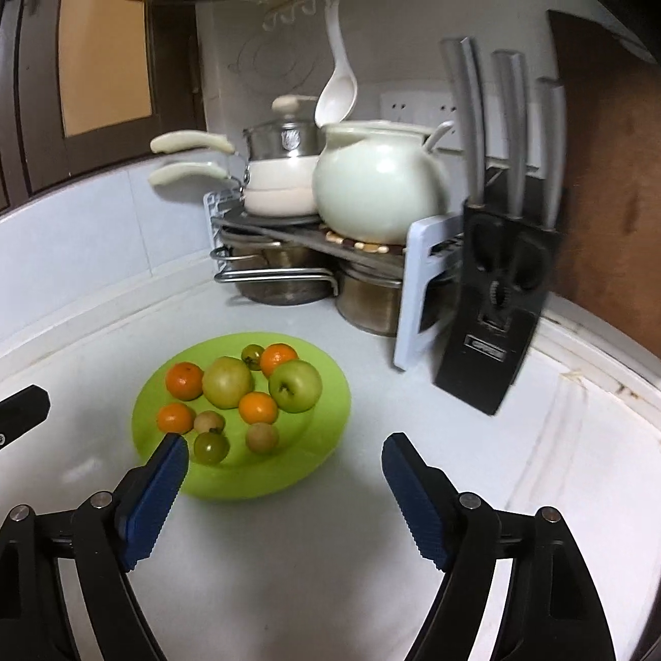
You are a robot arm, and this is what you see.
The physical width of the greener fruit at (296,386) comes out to 47 millimetres.
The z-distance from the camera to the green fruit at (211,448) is 249 millimetres.
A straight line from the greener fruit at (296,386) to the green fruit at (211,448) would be 92 millimetres long.
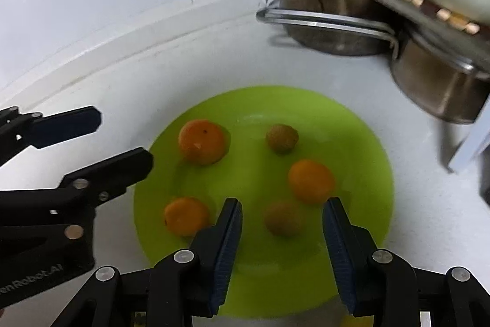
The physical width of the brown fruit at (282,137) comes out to 27 millimetres.
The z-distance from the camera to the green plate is 171 millimetres.
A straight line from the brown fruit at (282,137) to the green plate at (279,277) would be 117 millimetres long.
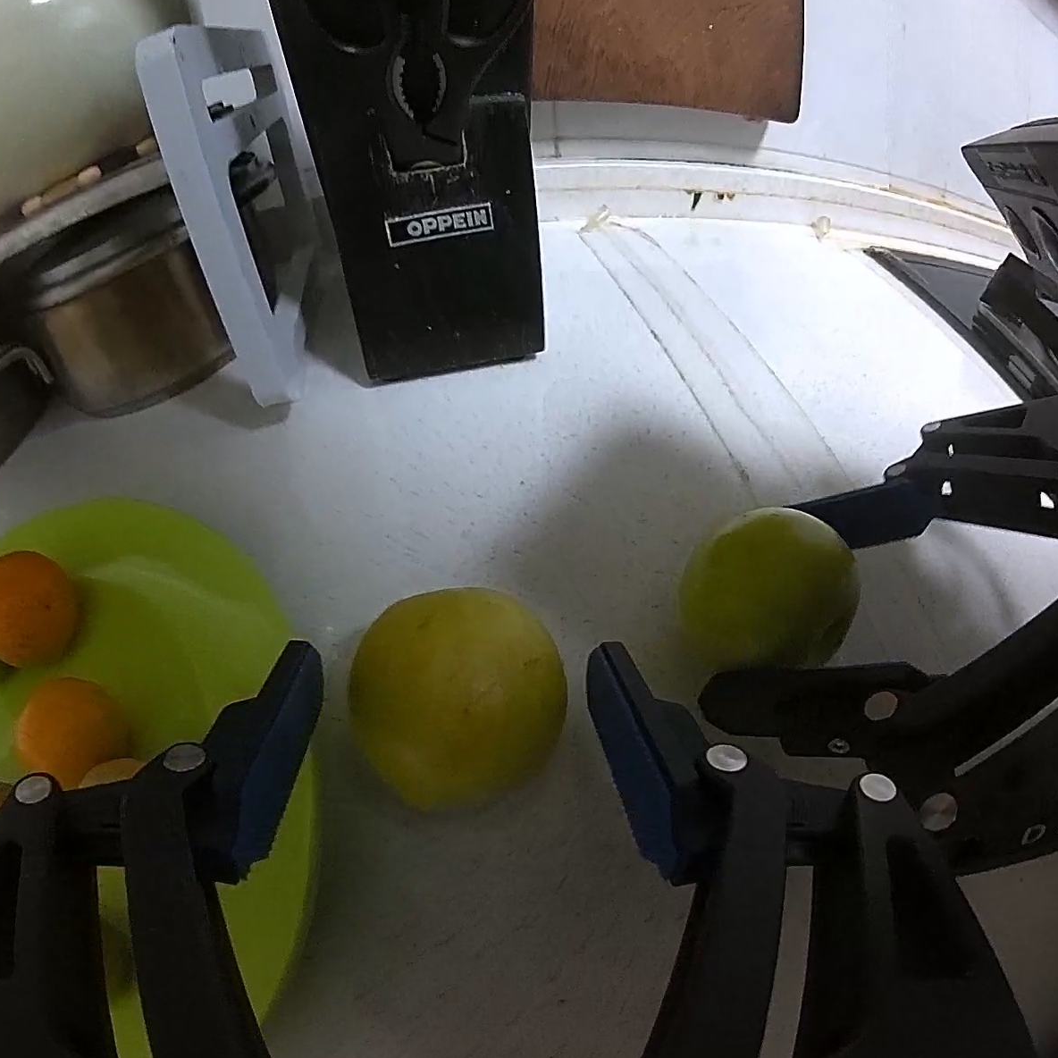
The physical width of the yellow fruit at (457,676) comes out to 46 millimetres.
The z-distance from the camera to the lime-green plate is 153 millimetres.
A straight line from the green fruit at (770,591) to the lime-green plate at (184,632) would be 162 millimetres long.
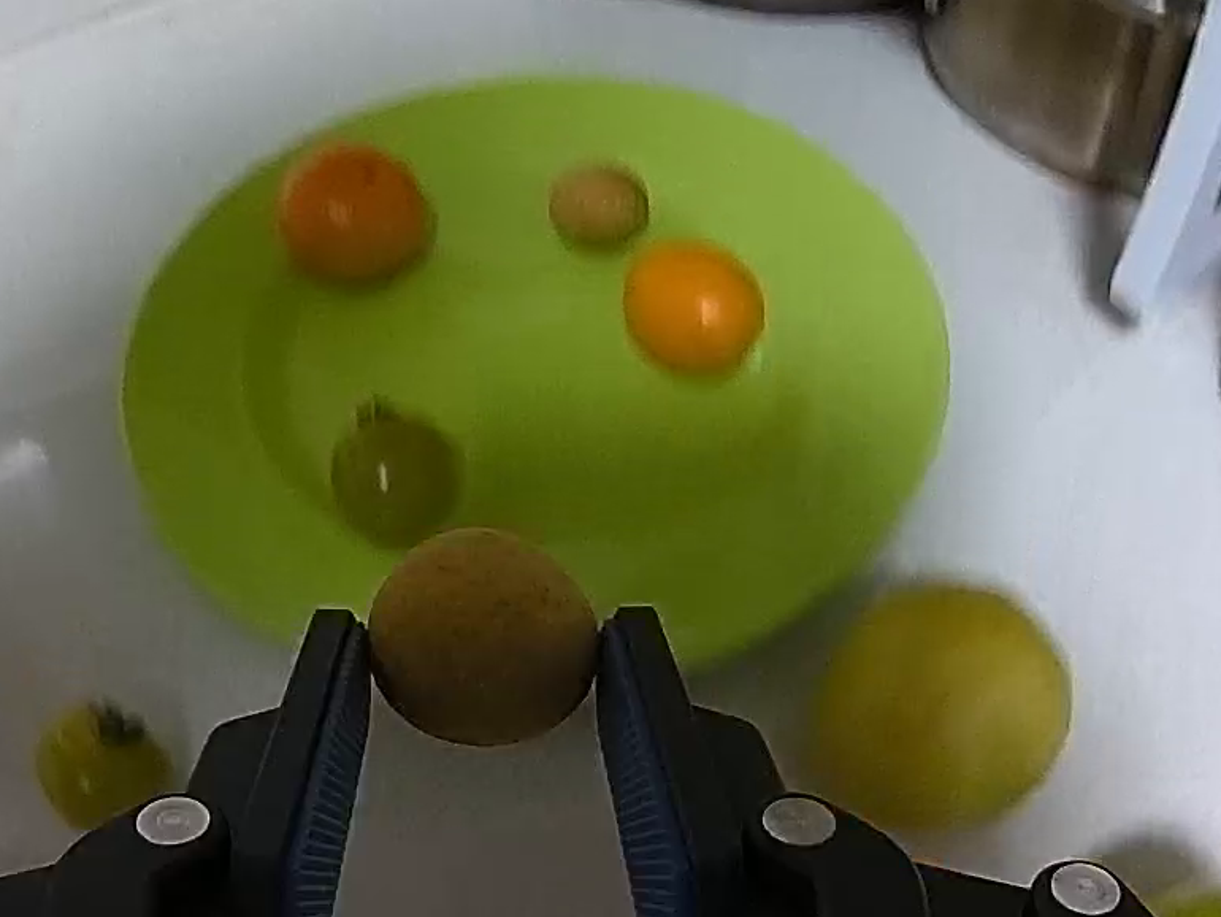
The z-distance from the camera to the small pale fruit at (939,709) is 148 millimetres.
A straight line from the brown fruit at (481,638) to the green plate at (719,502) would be 123 millimetres long.
